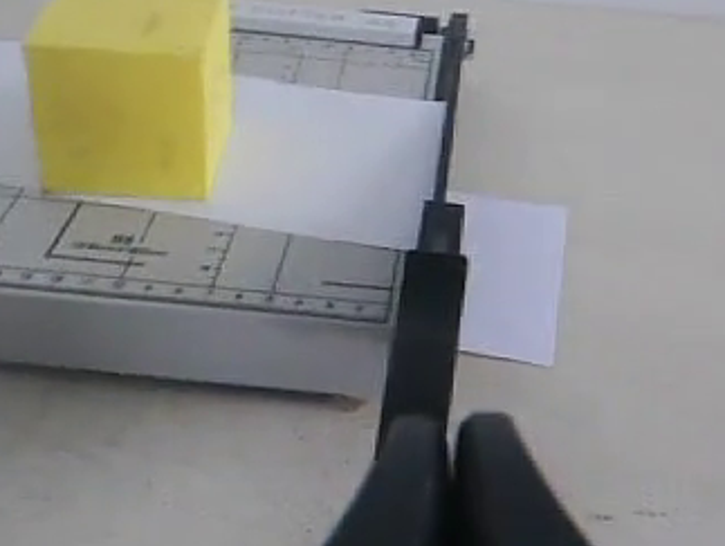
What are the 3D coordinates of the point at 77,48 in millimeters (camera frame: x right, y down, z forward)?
(-96, -76, 380)

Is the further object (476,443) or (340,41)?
(340,41)

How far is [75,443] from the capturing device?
1.228 feet

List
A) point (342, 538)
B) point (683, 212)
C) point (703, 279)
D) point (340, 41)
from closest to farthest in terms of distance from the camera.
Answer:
point (342, 538)
point (703, 279)
point (683, 212)
point (340, 41)

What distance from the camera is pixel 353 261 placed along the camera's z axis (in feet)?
1.281

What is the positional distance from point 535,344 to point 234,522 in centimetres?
13.1

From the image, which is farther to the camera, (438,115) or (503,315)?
(438,115)

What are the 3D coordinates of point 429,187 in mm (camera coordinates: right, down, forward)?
(26, -33, 429)

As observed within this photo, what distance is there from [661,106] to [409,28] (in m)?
0.142

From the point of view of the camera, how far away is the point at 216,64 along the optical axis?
407 mm

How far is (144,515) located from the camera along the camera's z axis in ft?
1.155

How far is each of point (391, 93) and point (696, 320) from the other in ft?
0.543

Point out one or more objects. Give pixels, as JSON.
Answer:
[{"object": "cutter blade", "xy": [427, 320]}]

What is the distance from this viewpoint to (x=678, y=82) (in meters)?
0.584

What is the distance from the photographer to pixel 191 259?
38.9cm

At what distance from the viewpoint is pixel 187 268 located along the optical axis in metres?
0.385

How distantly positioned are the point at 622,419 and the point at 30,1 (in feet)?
1.393

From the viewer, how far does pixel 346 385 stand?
380mm
